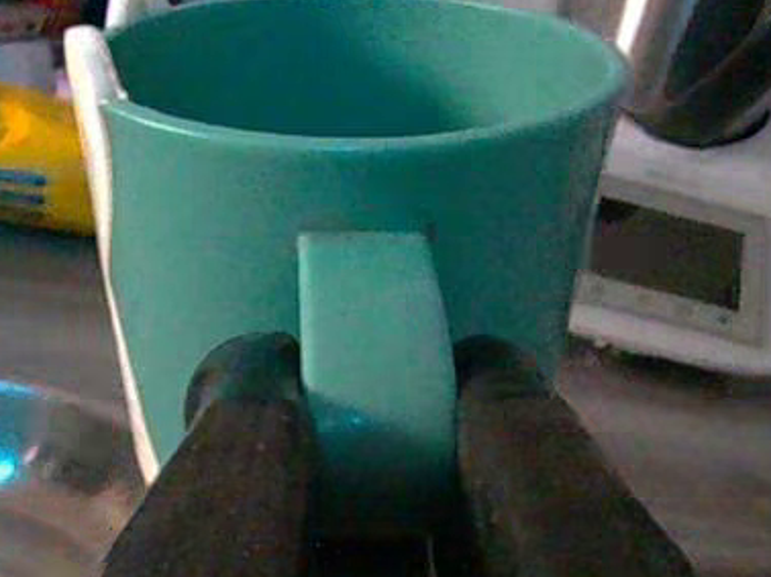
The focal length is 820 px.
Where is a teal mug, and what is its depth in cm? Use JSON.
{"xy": [353, 172], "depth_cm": 9.0}
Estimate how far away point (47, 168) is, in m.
0.389
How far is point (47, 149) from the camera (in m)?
0.392
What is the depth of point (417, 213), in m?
0.093
